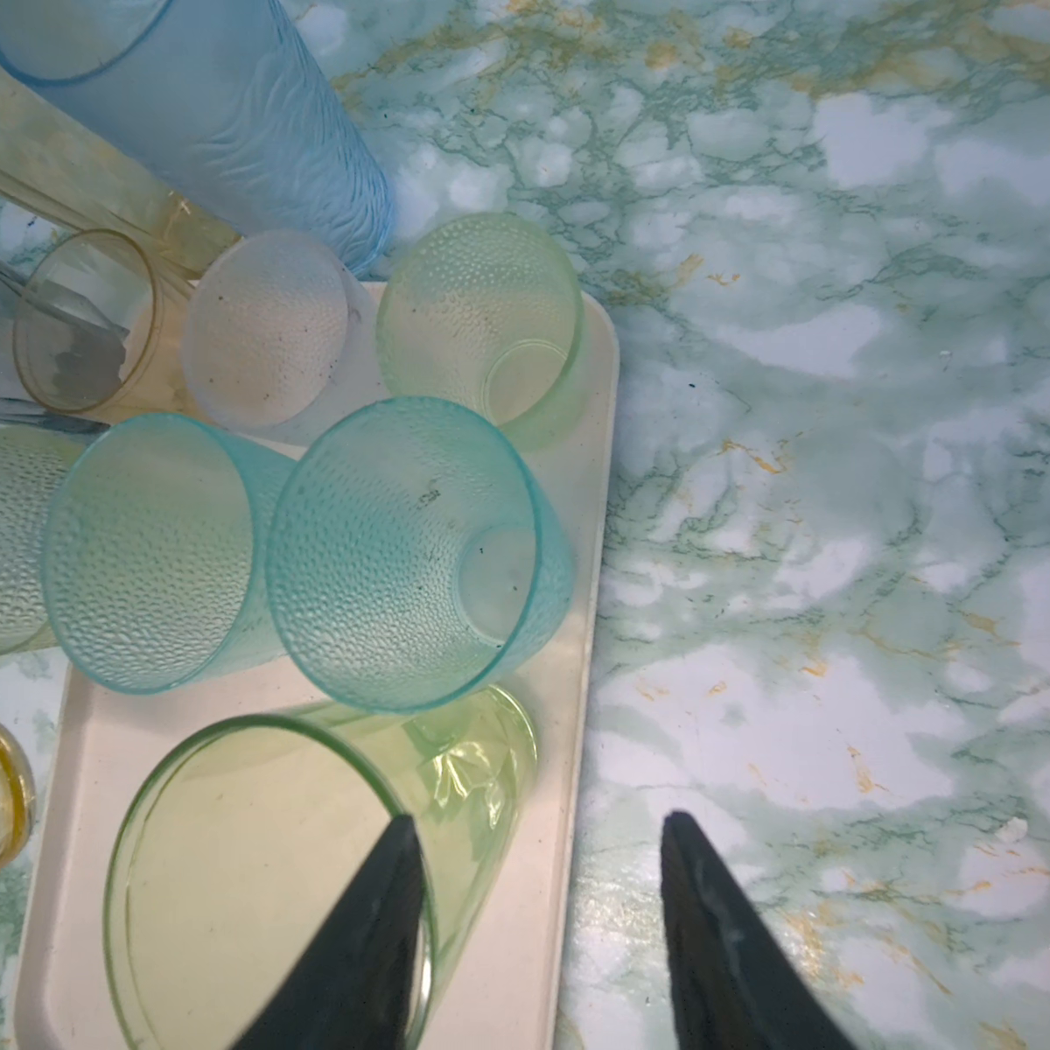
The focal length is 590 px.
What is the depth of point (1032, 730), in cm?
21.8
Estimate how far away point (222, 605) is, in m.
0.17
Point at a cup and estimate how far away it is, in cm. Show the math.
Position in the image: (277, 337)
Endpoints: (191, 393), (363, 287)
Size in pixels = sqrt((363 - 191)**2 + (393 - 287)**2) = 202 px
Physical size ~ 7.6 cm
Depth = focal length * physical size / size in pixels = 590 * 7.6 / 202 = 22.2 cm
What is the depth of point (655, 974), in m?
0.24
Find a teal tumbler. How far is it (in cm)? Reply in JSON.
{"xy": [161, 508], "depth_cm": 17.9}
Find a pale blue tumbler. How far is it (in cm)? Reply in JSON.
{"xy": [196, 81], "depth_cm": 18.5}
